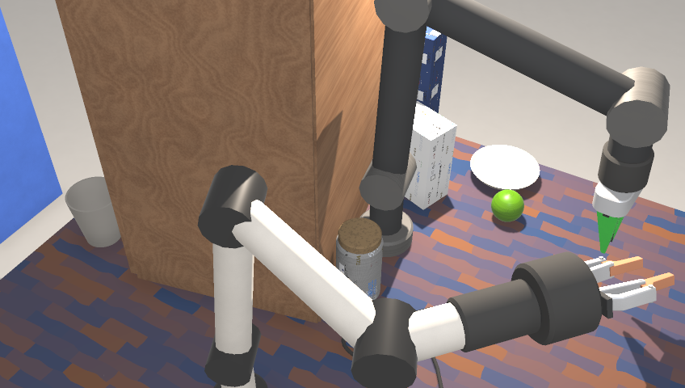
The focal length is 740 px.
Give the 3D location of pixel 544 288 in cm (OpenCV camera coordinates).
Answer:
(18.9, 8.8, 69.7)

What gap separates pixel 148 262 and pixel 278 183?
32.5cm

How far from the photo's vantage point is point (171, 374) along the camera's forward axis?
1078 mm

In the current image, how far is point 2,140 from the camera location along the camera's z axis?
6.763 feet

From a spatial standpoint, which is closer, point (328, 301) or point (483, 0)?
point (328, 301)

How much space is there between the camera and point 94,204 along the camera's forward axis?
4.188 feet

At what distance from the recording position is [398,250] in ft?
4.071

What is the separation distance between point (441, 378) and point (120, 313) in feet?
1.648

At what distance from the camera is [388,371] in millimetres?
671

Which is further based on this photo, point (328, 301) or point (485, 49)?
point (485, 49)

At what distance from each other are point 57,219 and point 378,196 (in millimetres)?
1439

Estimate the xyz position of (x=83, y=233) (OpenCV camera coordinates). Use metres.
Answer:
(-0.433, 0.066, 1.246)

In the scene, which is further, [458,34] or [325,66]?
[458,34]

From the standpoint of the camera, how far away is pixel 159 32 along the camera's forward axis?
866mm

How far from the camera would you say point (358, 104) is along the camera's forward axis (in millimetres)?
1092

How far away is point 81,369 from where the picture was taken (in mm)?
1083

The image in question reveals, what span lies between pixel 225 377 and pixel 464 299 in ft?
1.229

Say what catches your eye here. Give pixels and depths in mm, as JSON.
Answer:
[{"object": "ball", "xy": [507, 205], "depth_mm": 1276}, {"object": "cup", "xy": [97, 221], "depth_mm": 1209}]
